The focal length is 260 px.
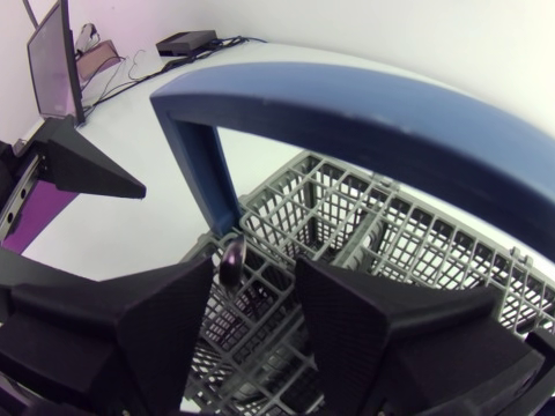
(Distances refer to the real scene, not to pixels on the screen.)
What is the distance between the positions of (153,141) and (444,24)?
24.05 inches

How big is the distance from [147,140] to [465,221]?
1.684ft

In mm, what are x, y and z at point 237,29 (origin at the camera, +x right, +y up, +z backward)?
(-120, 578, -704)

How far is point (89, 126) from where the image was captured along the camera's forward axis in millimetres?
549

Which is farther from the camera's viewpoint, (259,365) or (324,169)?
(324,169)

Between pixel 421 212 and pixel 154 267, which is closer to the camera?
pixel 421 212

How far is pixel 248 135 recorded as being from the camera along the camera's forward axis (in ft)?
1.266

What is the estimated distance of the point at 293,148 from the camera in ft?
1.162

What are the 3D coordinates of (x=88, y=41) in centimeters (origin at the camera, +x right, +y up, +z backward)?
(-79.1, 70.5, -72.7)

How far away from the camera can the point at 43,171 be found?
129 mm

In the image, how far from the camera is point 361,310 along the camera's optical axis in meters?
0.058

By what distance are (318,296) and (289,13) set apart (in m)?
0.714

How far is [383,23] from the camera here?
43.0 cm

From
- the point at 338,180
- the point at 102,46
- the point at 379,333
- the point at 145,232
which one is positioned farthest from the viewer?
the point at 102,46

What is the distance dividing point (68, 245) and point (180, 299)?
37.7cm

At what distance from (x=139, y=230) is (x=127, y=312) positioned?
0.307m

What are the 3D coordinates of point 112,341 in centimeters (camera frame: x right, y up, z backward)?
(-2.8, -2.4, -3.4)

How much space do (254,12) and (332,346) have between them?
81.9cm

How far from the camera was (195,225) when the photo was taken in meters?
0.297

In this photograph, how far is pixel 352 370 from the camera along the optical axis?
0.060m

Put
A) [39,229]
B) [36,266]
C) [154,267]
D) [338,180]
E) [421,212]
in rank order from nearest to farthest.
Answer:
[36,266]
[421,212]
[338,180]
[154,267]
[39,229]

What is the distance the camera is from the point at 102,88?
748 mm
